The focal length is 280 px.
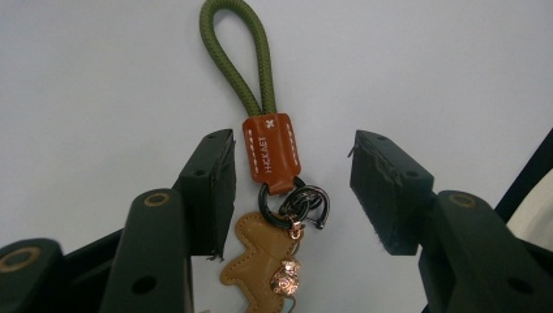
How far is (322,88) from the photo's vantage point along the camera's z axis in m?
0.160

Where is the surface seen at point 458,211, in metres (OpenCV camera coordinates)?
(0.045, 0.014, 0.069)

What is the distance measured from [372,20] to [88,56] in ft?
0.510

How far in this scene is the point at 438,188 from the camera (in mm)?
173

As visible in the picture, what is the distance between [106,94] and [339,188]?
0.433 ft

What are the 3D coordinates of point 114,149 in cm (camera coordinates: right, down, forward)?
(-8.1, -0.4, 14.0)

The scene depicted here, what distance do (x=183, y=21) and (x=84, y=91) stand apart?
6.1cm

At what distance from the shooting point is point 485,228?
63mm

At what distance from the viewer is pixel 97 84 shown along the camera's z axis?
13.9cm

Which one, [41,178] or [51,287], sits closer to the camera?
[51,287]

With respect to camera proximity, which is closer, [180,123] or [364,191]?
[364,191]

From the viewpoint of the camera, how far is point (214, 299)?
0.148 metres

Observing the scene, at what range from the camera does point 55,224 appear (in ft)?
0.444

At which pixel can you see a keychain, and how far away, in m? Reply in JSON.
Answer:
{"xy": [270, 149], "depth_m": 0.140}

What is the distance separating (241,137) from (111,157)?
0.065 m

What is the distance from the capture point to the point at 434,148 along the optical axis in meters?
0.172

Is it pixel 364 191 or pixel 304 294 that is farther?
pixel 304 294

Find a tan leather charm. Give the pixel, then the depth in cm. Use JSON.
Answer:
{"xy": [257, 252], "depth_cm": 14.4}

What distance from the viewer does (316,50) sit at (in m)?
0.160
